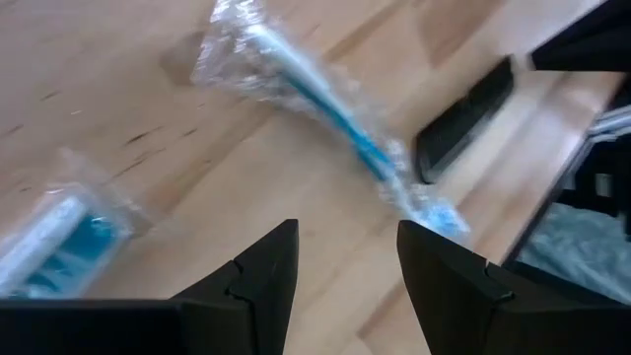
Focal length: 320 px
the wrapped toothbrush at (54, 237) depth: 85 mm
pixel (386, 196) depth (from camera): 171 mm
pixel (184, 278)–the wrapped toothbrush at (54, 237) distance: 44 mm
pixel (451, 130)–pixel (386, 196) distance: 49 mm
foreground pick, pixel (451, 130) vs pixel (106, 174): pixel (106, 174)
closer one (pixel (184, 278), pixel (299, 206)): pixel (184, 278)
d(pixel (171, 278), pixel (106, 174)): 43 mm
